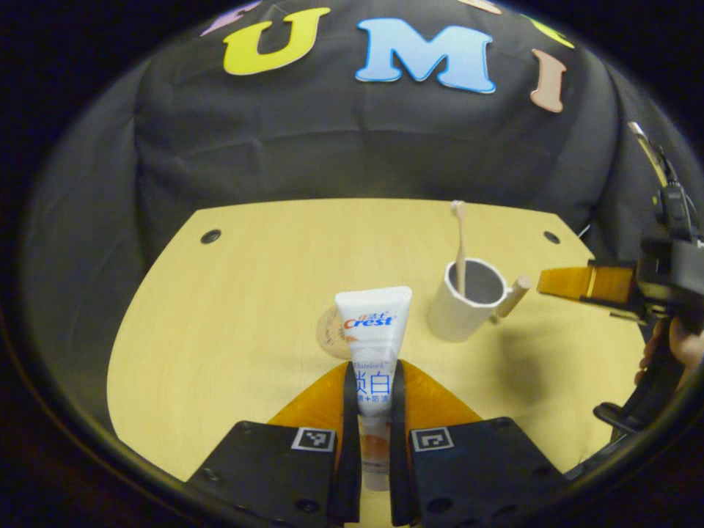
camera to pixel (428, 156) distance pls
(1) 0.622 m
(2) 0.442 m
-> (1)
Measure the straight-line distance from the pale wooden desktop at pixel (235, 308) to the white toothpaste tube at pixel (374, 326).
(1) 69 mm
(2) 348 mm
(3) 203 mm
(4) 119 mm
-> (2)
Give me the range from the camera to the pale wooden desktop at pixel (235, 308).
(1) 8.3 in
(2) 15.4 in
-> (2)
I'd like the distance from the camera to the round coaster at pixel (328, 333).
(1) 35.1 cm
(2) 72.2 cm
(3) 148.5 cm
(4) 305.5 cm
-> (1)
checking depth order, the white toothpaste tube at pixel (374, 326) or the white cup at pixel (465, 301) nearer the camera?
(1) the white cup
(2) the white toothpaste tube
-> (2)
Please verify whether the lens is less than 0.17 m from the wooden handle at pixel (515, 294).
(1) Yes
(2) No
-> (2)
